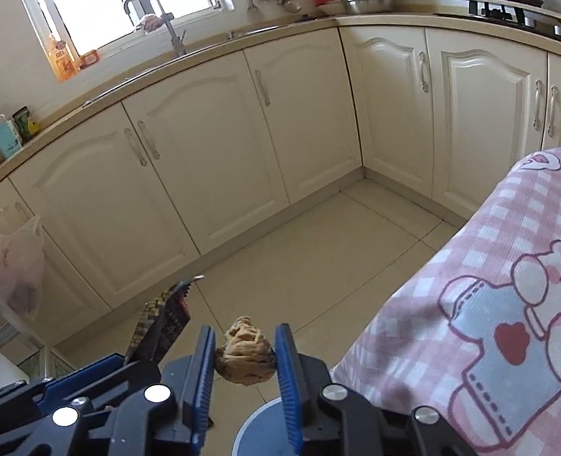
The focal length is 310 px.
[request] depth from camera for the brown walnut shell
(Unit: cm)
[reply] 10.5
[request] Locate the pink checked cloth and estimate the distance from the camera (cm).
[reply] (489, 303), 11.5 centimetres
[request] Any plastic bag in view?
[reply] Yes.
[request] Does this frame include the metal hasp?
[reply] No.
